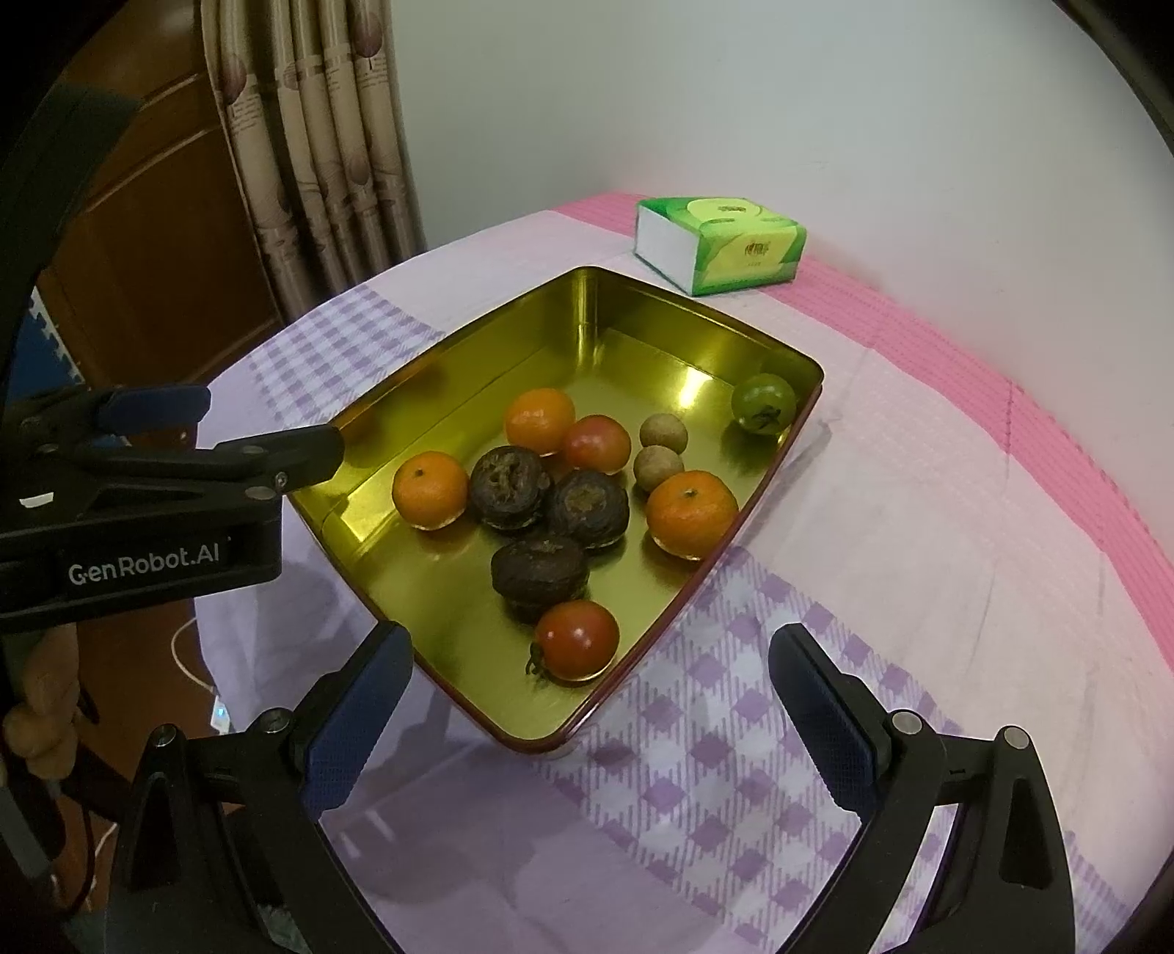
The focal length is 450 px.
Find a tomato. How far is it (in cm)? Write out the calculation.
Pixel: (577, 637)
Edges: (535, 632), (617, 649)
Size in pixels = sqrt((617 - 535)**2 + (649 - 632)**2) = 84 px
Actual size ~ 3.1 cm
Distance from the camera = focal length * actual size / size in pixels = 450 * 3.1 / 84 = 16.6 cm
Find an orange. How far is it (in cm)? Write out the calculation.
Pixel: (690, 511)
Edges: (663, 548), (715, 475)
Size in pixels = sqrt((715 - 663)**2 + (548 - 475)**2) = 90 px
Actual size ~ 3.8 cm
Distance from the camera = focal length * actual size / size in pixels = 450 * 3.8 / 90 = 19.0 cm
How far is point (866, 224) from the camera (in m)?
0.34
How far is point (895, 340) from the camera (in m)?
0.33
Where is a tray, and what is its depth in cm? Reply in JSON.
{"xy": [629, 349], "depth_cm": 29.1}
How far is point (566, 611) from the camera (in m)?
0.16
